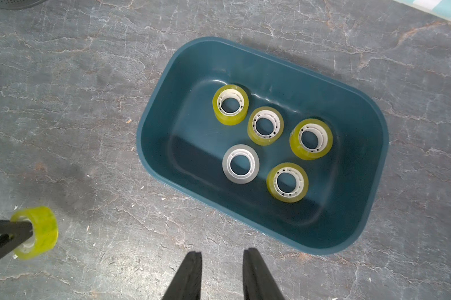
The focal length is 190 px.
In this image, the depth of the storage box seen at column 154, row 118 is roughly 224 millimeters.
Measured along the approach axis, the fingertips are short of the held roll by 89 millimeters.
To reach the held roll, the hand has to go left.
